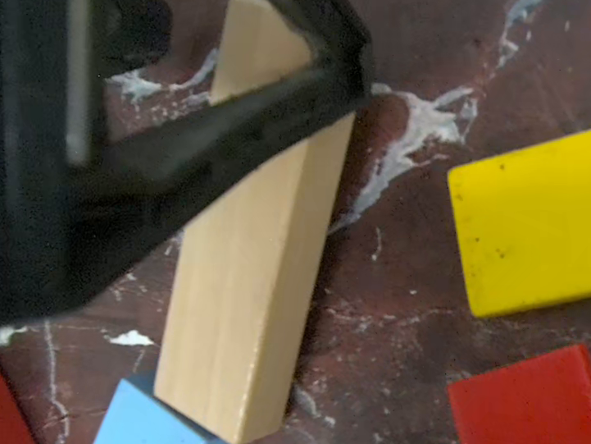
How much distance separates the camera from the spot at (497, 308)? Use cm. 10.4 cm
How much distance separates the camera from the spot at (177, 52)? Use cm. 17.9 cm
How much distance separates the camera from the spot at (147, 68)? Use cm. 18.4 cm
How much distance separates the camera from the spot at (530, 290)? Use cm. 10.1 cm
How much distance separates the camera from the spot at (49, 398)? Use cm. 18.8 cm
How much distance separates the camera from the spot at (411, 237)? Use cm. 13.3 cm
